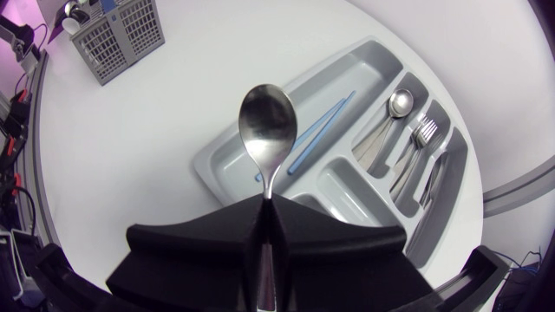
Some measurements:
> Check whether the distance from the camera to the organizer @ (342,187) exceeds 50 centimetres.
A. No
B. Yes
A
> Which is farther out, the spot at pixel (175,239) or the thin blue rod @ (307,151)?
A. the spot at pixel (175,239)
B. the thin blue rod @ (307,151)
B
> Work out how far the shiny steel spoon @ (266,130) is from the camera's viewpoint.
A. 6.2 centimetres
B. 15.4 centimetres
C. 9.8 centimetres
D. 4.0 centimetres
C
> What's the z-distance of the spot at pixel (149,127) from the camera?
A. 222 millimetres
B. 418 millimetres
A
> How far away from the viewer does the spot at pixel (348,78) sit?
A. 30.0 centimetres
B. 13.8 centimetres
A
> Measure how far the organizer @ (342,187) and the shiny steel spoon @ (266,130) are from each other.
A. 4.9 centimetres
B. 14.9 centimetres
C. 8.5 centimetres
B
